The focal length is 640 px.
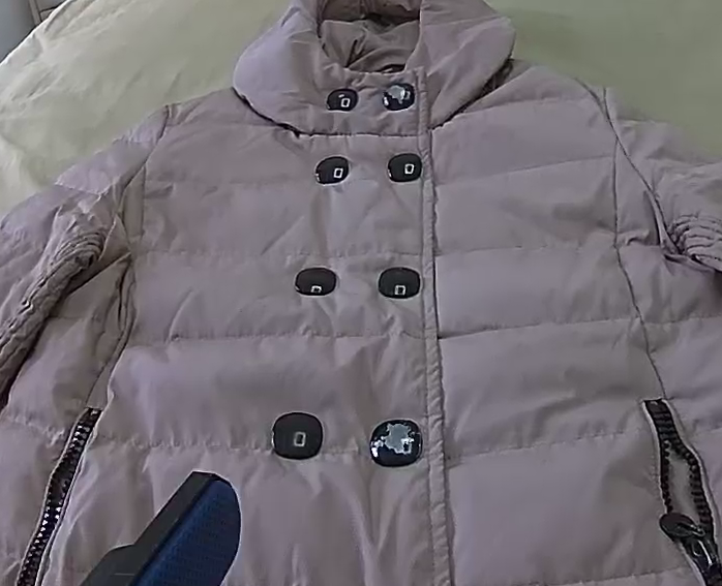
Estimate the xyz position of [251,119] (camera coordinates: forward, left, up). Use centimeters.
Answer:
(56.9, 10.4, 15.6)

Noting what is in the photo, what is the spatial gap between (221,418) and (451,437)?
0.129 m

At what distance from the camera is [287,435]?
1.139ft

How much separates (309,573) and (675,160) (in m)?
0.410

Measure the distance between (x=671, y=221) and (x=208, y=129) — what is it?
1.315 feet

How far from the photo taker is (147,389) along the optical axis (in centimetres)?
37.0

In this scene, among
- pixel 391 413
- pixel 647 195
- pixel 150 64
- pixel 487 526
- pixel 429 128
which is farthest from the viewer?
pixel 150 64

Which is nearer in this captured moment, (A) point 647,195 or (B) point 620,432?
(B) point 620,432

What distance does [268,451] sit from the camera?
0.340 metres

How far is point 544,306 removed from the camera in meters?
0.378

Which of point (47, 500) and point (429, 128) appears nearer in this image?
point (47, 500)

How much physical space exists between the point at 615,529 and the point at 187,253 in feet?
1.094

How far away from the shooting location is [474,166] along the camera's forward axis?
1.571 feet

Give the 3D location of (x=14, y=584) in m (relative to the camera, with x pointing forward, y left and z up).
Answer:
(0.292, 0.201, -0.153)

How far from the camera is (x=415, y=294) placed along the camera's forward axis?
0.408m

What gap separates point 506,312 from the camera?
381mm

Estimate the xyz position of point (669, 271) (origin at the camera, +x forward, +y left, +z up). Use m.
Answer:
(0.381, -0.198, 0.015)

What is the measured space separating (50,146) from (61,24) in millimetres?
479

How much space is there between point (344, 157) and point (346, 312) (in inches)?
6.47

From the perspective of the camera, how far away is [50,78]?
0.786 m

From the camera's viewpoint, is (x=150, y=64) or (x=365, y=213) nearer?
(x=365, y=213)

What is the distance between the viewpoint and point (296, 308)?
0.408 meters

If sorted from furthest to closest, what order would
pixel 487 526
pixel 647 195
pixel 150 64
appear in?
1. pixel 150 64
2. pixel 647 195
3. pixel 487 526
